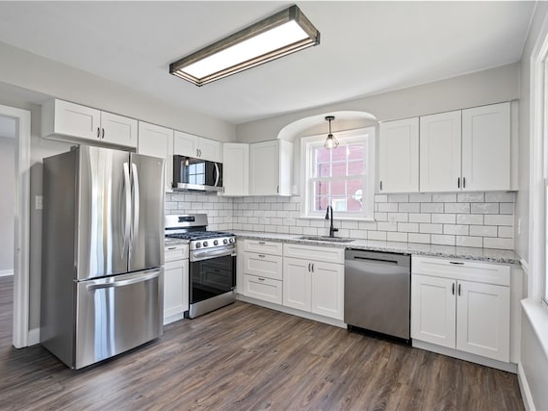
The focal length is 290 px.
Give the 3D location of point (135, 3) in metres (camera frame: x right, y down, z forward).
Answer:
(-0.87, -1.27, 1.81)

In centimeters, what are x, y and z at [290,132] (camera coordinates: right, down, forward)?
(23, -105, 422)

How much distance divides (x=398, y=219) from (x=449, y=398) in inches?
70.6

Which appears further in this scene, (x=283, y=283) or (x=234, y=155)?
(x=234, y=155)

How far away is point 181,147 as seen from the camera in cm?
370

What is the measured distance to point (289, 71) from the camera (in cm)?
275

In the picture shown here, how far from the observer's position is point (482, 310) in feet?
8.05

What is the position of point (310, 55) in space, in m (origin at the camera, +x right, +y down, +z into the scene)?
(0.30, -1.25, 2.46)

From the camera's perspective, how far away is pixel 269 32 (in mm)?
2024

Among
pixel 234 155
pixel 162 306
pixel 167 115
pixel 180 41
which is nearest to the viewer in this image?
pixel 180 41

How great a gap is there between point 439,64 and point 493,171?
1058mm

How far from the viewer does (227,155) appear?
433 cm

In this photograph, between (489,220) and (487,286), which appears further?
(489,220)

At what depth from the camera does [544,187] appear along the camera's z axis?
185cm

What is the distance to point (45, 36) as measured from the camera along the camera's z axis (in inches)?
84.8

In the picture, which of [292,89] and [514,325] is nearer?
[514,325]

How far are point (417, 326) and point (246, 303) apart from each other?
2098 mm

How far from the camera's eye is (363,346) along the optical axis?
2.80 metres

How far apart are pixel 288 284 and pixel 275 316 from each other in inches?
16.1

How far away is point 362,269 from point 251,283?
1.52 metres

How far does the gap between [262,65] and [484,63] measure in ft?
6.35

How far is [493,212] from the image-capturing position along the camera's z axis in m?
2.86

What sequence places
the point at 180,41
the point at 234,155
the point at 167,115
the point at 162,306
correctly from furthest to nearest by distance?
the point at 234,155, the point at 167,115, the point at 162,306, the point at 180,41
